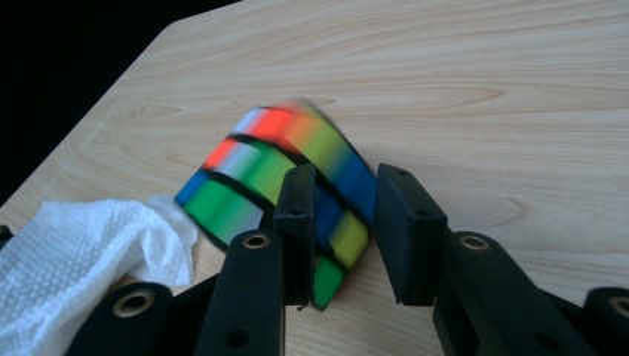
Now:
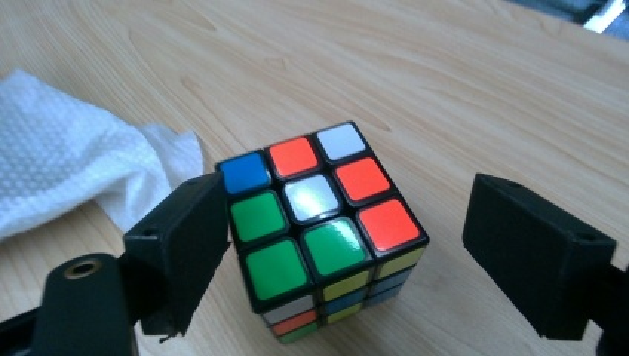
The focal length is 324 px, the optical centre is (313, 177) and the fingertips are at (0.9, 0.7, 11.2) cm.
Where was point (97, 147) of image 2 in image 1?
[111, 228]
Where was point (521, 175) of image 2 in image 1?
[456, 71]
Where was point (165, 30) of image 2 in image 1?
[146, 131]
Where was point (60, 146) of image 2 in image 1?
[84, 238]
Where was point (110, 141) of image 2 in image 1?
[119, 219]
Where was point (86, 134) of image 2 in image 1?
[100, 221]
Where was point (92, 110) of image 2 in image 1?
[100, 203]
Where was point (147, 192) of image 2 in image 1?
[159, 243]
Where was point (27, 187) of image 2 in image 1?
[71, 278]
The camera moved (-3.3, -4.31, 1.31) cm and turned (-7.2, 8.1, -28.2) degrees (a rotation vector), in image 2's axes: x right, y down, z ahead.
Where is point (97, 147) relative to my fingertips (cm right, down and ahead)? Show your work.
In image 1: (111, 228)
Lens distortion: small
Corrected for the turn = (111, 228) rotated by (7.2, -8.1, 28.2) degrees = (50, 67)
Disparity in y = 67 - 147 = -80 px
Pixels from centre = 67 - 177 = -110 px
Depth = (focal length · move down - pixels from centre · move ahead) / disparity = (324 · (-4.31) - (-110) · 1.31) / (-80) = (-1396.44 - (-144.1)) / (-80) = -1252.34 / (-80) = 15.7 cm
Right of the camera ≈ -10.6 cm
Down from the camera ≈ -1.5 cm
Offset = (right, down, depth) - fingertips = (-10.6, -1.5, 15.7) - (0.9, 0.7, 11.2) = (-11.5, -2.2, 4.5) cm
If I closed now, would that point be between the fingertips? no
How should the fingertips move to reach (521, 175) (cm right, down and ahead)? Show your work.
In image 1: (456, 71)
Lens distortion: small
Corrected for the turn = (456, 71) rotated by (7.2, -8.1, 28.2) degrees = (451, 102)
Disparity in y = 102 - 175 = -73 px
Pixels from centre = 102 - 177 = -75 px
Depth = (focal length · move down - pixels from centre · move ahead) / disparity = (324 · (-4.31) - (-75) · 1.31) / (-73) = (-1396.44 - (-98.25)) / (-73) = -1298.19 / (-73) = 17.8 cm
Right of the camera = (x - centre x) · depth / focal length = (521 - 313) · 17.8 / 324 = 11.4 cm
Down from the camera = (y - centre y) · depth / focal length = (175 - 177) · 17.8 / 324 = -0.1 cm
Offset = (right, down, depth) - fingertips = (11.4, -0.1, 17.8) - (0.9, 0.7, 11.2) = (10.5, -0.8, 6.6) cm
If I closed now, would that point be between the fingertips? no
